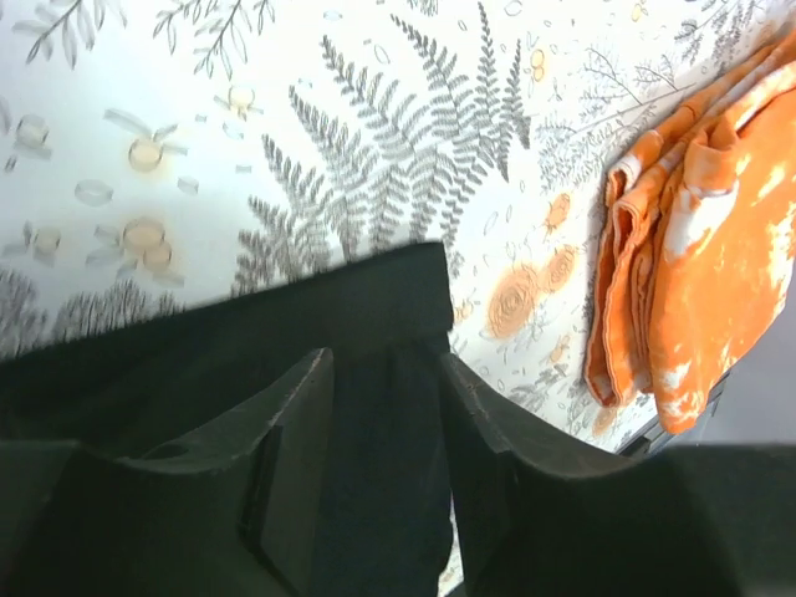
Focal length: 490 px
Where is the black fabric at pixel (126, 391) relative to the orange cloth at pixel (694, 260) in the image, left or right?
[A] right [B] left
B
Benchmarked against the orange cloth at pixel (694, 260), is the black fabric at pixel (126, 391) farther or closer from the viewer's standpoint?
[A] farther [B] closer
B
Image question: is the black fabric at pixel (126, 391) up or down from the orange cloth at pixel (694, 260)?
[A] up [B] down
B
